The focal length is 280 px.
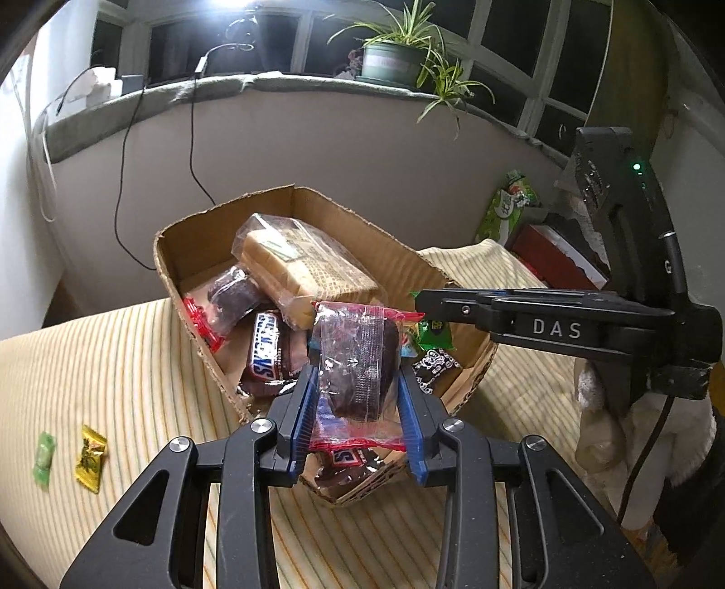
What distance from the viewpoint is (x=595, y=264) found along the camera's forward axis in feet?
2.235

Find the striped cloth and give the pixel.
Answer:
[113,372]

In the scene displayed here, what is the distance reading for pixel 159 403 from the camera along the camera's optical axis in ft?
0.517

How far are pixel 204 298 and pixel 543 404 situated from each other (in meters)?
0.334

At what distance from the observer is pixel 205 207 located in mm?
454

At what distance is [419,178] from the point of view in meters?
0.622

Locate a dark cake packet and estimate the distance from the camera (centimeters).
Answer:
[227,299], 19.5 centimeters

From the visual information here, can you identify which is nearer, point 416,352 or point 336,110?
point 416,352

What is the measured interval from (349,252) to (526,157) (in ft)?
2.615

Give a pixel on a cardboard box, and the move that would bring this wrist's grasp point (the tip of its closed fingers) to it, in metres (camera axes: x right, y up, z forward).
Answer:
(200, 245), offset (-0.155, 0.090, 0.108)

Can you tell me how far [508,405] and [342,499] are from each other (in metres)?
0.178

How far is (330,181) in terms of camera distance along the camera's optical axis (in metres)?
0.540

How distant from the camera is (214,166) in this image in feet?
1.337

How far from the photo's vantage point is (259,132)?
0.405 meters

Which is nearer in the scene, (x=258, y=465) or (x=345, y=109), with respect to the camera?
(x=258, y=465)

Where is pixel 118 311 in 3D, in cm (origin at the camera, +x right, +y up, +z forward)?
(-23.5, -1.0, 19.9)

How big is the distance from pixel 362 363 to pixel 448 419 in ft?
0.126

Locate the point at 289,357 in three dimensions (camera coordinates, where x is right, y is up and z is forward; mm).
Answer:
(-48, -40, 189)

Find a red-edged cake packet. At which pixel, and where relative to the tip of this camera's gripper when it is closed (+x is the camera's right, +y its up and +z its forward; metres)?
(360, 367), offset (0.002, 0.010, -0.029)

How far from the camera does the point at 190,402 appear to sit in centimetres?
16.6

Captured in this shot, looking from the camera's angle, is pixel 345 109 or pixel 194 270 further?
pixel 345 109
